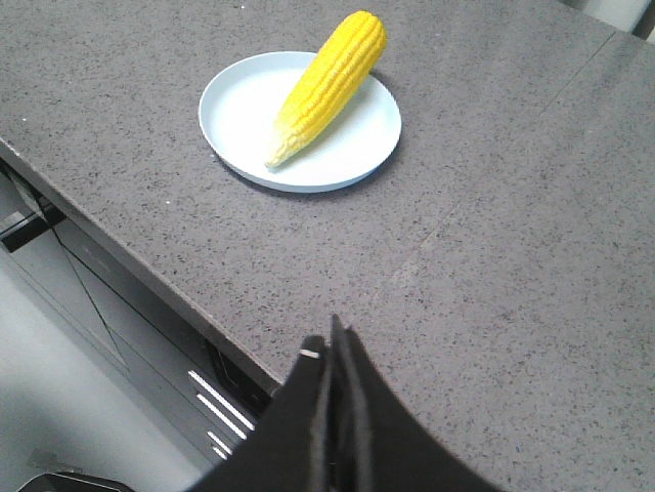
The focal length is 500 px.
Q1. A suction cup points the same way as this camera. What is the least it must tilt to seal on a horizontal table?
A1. 36 degrees

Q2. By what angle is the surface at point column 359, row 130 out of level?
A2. 5 degrees

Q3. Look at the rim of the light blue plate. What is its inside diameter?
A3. 0.18 meters

